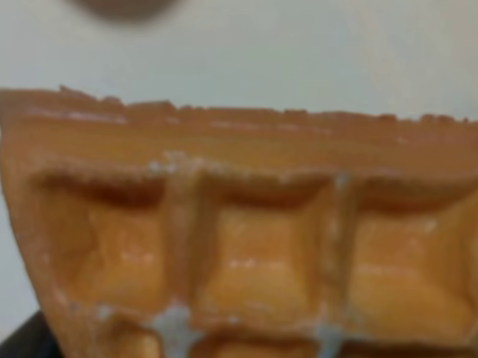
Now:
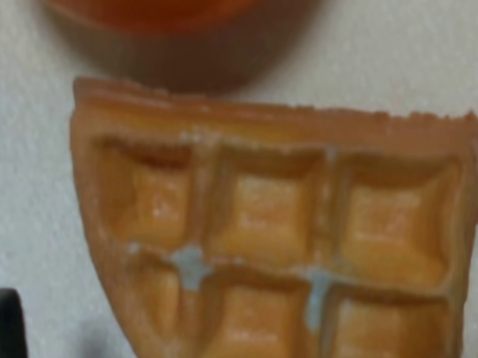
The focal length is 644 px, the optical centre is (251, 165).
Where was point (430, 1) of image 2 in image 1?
out of view
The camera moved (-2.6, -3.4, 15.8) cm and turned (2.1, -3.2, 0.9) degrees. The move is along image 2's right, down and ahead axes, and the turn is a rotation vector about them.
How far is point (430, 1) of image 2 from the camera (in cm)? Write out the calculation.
Match in image 1: out of view, so can't triangulate
Depth by eye ≈ 14.2 cm
